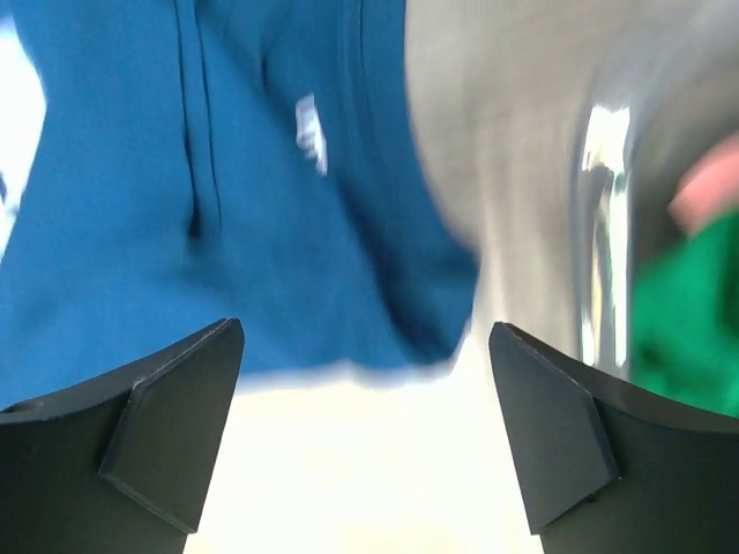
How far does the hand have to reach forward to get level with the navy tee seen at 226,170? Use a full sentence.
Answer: Depth-wise, along the approach, the navy tee seen at 226,170 lies in front of the fingers by 3.7in.
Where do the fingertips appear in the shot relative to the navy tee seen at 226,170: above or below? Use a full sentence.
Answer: The fingertips appear below the navy tee seen at 226,170 in the shot.
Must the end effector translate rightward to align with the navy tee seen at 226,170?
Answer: no
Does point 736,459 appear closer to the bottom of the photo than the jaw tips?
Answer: Yes.
